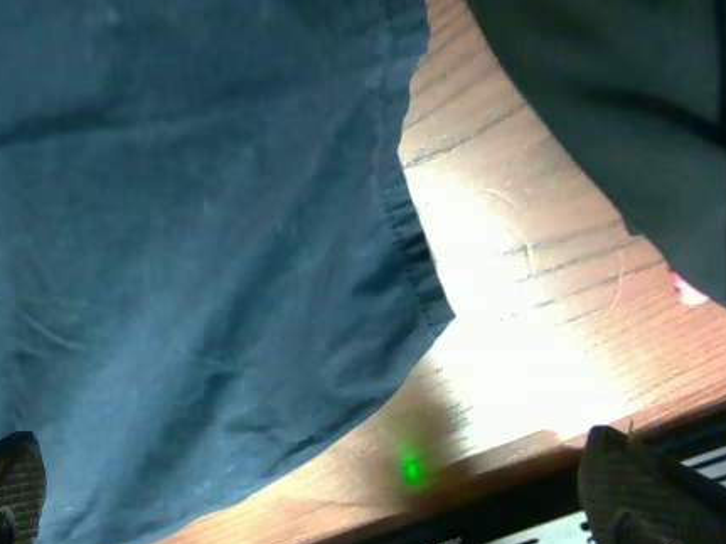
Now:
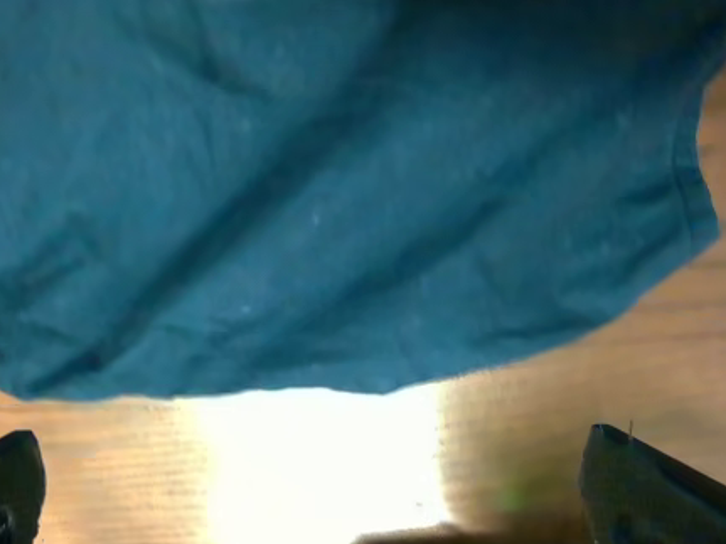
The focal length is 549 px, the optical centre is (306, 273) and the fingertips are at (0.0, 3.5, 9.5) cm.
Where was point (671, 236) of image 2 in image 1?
[410, 324]
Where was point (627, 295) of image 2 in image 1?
[396, 376]
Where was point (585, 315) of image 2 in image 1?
[370, 396]
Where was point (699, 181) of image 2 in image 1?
[424, 254]
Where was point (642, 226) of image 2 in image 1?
[384, 314]
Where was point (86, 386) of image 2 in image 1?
out of view
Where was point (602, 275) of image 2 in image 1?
[365, 364]
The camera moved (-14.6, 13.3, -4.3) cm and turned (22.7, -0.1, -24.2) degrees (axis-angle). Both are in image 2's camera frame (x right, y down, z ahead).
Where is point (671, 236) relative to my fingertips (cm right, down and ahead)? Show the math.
Same point in image 1: (410, 324)
Lens distortion: small
Without the rotation = (410, 324) rotated by (-22.7, 0.1, 24.2) degrees = (341, 605)
Shift in y = 605 - 236 = 369 px
Pixels from centre = 605 - 273 = 332 px
Depth = (focal length * move down - pixels from centre * move ahead) / shift = (549 * 13.3 - 332 * (-4.3)) / 369 = (7301.7 - (-1427.6)) / 369 = 8729.3 / 369 = 23.7 cm
Right of the camera = (x - centre x) * depth / focal length = (671 - 306) * 23.7 / 549 = 15.8 cm
Down from the camera = (y - centre y) * depth / focal length = (236 - 273) * 23.7 / 549 = -1.6 cm
From the fingertips = (right, down, depth) - fingertips = (15.8, -1.6, 23.7) - (0.0, 3.5, 9.5) = (15.8, -5.1, 14.2) cm
Between the fingers? no
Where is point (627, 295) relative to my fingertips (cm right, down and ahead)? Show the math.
Same point in image 1: (396, 376)
Lens distortion: small
Without the rotation = (396, 376) rotated by (-22.7, 0.1, 24.2) degrees = (303, 663)
Shift in y = 663 - 295 = 368 px
Pixels from centre = 663 - 273 = 390 px
Depth = (focal length * move down - pixels from centre * move ahead) / shift = (549 * 13.3 - 390 * (-4.3)) / 368 = (7301.7 - (-1677)) / 368 = 8978.7 / 368 = 24.4 cm
Right of the camera = (x - centre x) * depth / focal length = (627 - 306) * 24.4 / 549 = 14.3 cm
Down from the camera = (y - centre y) * depth / focal length = (295 - 273) * 24.4 / 549 = 1.0 cm
From the fingertips = (right, down, depth) - fingertips = (14.3, 1.0, 24.4) - (0.0, 3.5, 9.5) = (14.3, -2.5, 14.9) cm
Between the fingers? no
